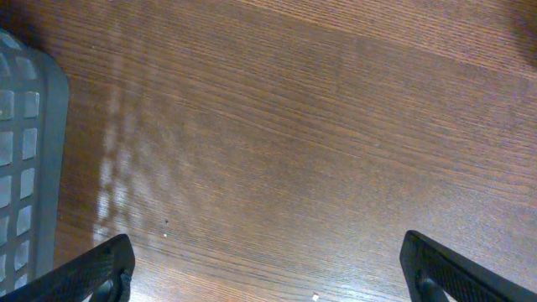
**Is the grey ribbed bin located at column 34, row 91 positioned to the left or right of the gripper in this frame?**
Left.

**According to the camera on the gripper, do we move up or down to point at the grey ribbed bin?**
Up.

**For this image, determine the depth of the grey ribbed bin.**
226 millimetres.

